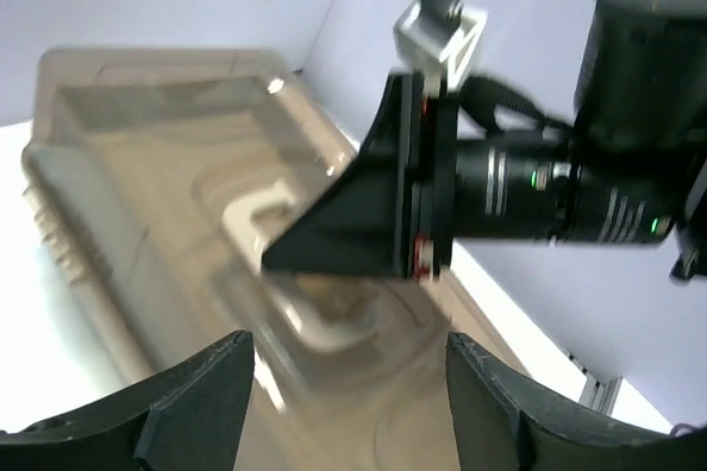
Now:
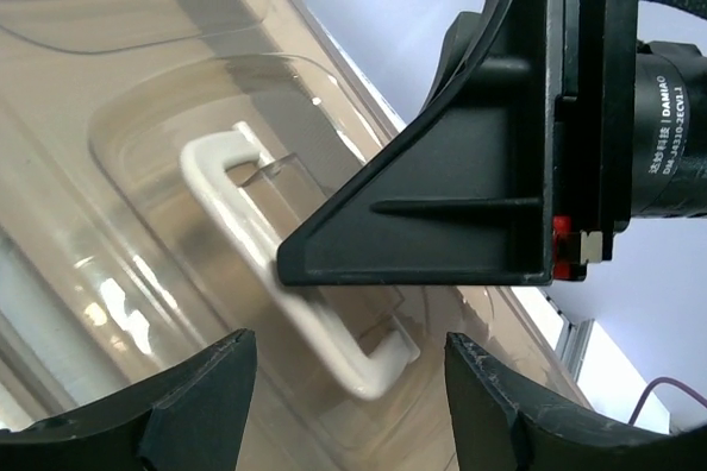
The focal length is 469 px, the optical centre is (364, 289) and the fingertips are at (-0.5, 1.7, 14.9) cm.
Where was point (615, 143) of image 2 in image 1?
[442, 194]
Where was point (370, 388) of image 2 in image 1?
[326, 347]
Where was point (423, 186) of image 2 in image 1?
[342, 221]
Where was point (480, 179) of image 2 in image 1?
[375, 213]
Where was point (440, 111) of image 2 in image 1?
[351, 174]
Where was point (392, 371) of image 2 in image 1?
[347, 338]
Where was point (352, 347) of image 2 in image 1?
[315, 320]
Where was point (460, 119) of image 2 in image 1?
[364, 179]
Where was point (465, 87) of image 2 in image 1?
[360, 162]
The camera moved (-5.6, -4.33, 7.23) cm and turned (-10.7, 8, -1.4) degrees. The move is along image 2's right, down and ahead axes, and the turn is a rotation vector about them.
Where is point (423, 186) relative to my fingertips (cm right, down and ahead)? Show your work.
Match in image 1: (342, 221)
Lens distortion: small
Without the rotation = (342, 221) rotated by (10.7, -8, 1.4) degrees = (276, 124)
Parallax in x = 276 - 423 = -147 px
Pixels from centre = 276 - 364 = -88 px
Depth = (focal length × move right - pixels from centre × move ahead) / parallax = (469 × (-5.6) - (-88) × 7.23) / (-147) = (-2626.4 - (-636.24)) / (-147) = -1990.16 / (-147) = 13.5 cm
Right of the camera = (x - centre x) × depth / focal length = (423 - 364) × 13.5 / 469 = 1.7 cm
Down from the camera = (y - centre y) × depth / focal length = (186 - 289) × 13.5 / 469 = -3.0 cm
From the fingertips = (right, down, depth) - fingertips = (1.7, -3.0, 13.5) - (-0.5, 1.7, 14.9) = (2.2, -4.7, -1.4) cm
If I closed now, would that point be between the fingertips? no
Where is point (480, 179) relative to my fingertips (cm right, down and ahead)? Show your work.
Match in image 1: (375, 213)
Lens distortion: small
Without the rotation = (375, 213) rotated by (10.7, -8, 1.4) degrees = (311, 118)
Parallax in x = 311 - 480 = -169 px
Pixels from centre = 311 - 364 = -53 px
Depth = (focal length × move right - pixels from centre × move ahead) / parallax = (469 × (-5.6) - (-53) × 7.23) / (-169) = (-2626.4 - (-383.19)) / (-169) = -2243.21 / (-169) = 13.3 cm
Right of the camera = (x - centre x) × depth / focal length = (480 - 364) × 13.3 / 469 = 3.3 cm
Down from the camera = (y - centre y) × depth / focal length = (179 - 289) × 13.3 / 469 = -3.1 cm
From the fingertips = (right, down, depth) - fingertips = (3.3, -3.1, 13.3) - (-0.5, 1.7, 14.9) = (3.8, -4.8, -1.6) cm
If I closed now, would that point be between the fingertips? no
